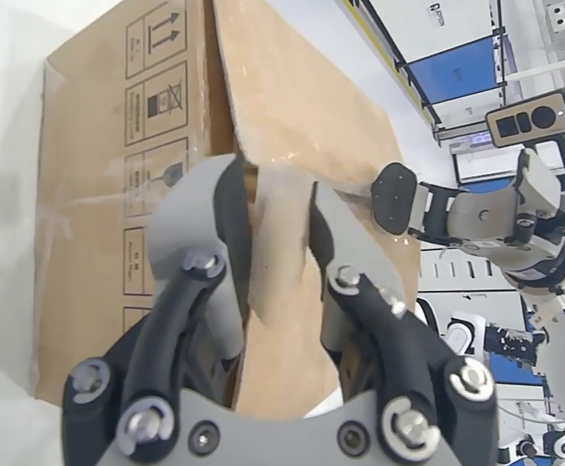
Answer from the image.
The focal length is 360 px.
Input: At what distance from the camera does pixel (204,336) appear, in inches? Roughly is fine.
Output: It's 4 inches away.
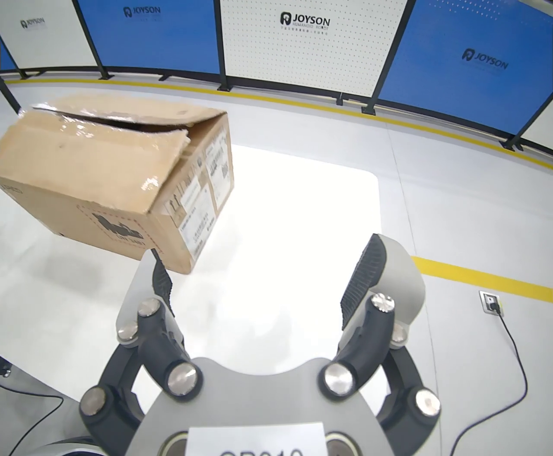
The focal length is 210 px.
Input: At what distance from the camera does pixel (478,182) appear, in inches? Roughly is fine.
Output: It's 60 inches away.
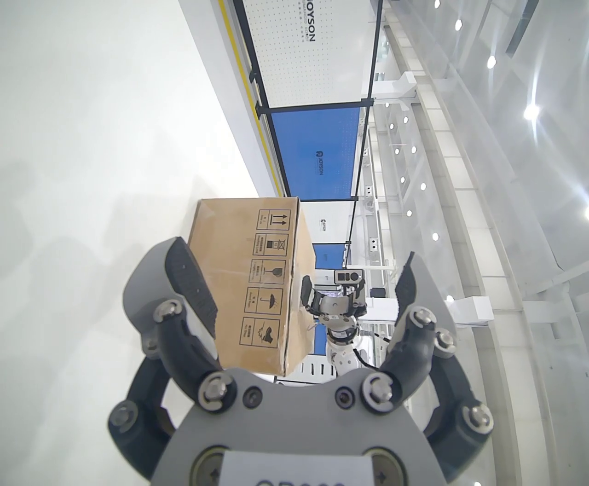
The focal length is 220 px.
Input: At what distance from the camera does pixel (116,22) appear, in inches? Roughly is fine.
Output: It's 8 inches away.
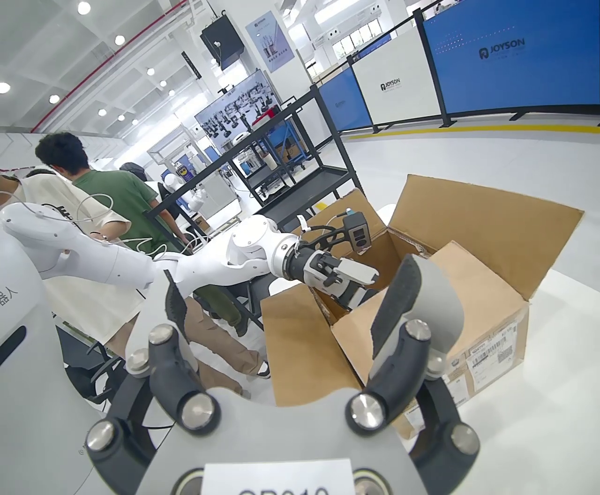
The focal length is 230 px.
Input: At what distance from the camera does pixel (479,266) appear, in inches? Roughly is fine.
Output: It's 13 inches away.
